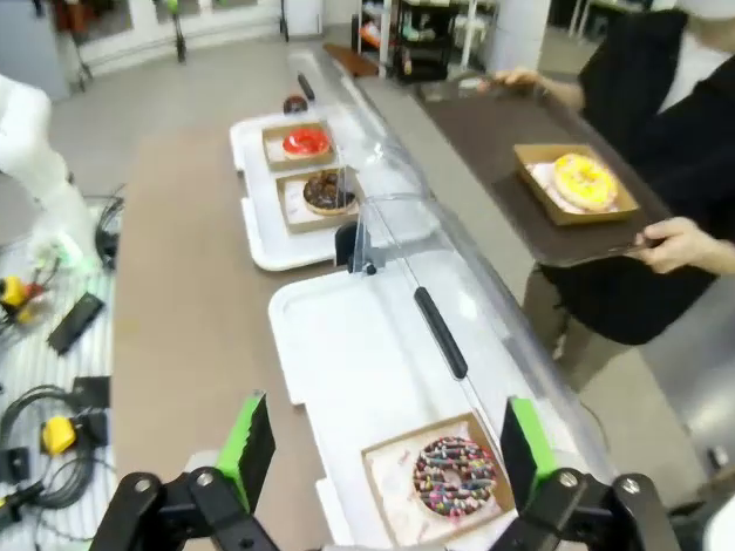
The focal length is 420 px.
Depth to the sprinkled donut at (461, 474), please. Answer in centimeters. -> 42.2 cm
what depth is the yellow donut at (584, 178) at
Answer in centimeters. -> 50.1 cm
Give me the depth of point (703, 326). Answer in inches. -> 65.2 in
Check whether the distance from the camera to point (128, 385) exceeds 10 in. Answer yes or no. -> yes
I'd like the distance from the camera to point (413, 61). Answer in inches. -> 114.1 in
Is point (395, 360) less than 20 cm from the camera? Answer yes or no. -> no
